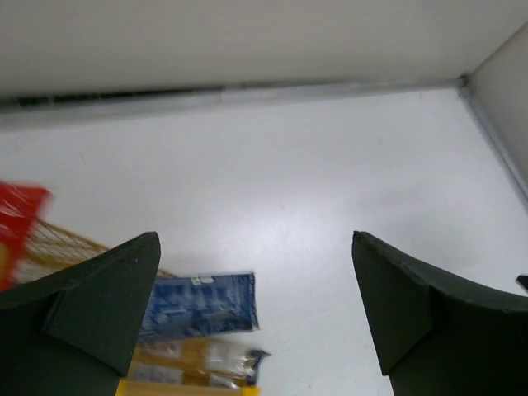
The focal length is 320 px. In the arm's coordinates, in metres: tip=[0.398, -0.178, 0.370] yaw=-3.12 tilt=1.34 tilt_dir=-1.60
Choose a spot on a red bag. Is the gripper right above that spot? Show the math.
Red bag: pixel (21, 201)
Spot straight below the gripper: (219, 306)
Error right in the image ≈ -0.167 m
Error up in the image ≈ 0.060 m
Image right, in the arm's axes = (cos(yaw), sin(yaw)) = (cos(-3.12), sin(-3.12)) = (-1.000, -0.022)
Image up, in the arm's axes = (-sin(yaw), cos(yaw)) = (0.022, -1.000)
Move = error right × image right + error up × image up = -0.167 × (-1.000, -0.022) + 0.060 × (0.022, -1.000) = (0.168, -0.056) m
New position = tip + move = (0.398, -0.178) + (0.168, -0.056) = (0.566, -0.234) m
Distance to move = √(0.168² + (-0.056)²) = 0.177 m
Lined up (within 0.02 m)? 0.177 ≥ 0.02, so no
